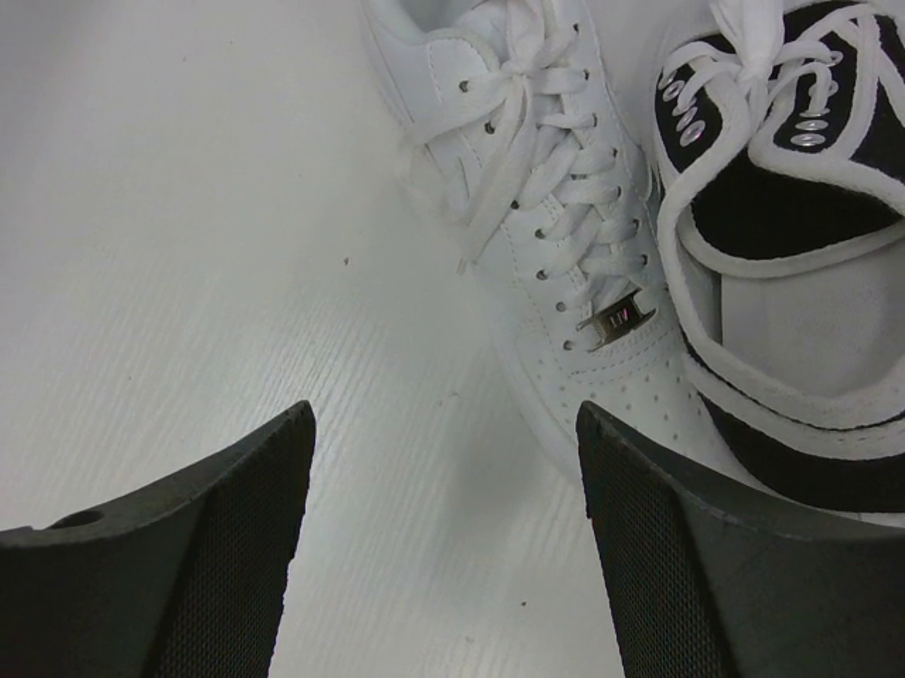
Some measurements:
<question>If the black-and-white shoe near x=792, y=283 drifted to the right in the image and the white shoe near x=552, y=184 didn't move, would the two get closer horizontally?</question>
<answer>no</answer>
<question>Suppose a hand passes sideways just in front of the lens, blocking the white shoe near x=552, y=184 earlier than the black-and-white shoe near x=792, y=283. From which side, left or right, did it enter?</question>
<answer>left</answer>
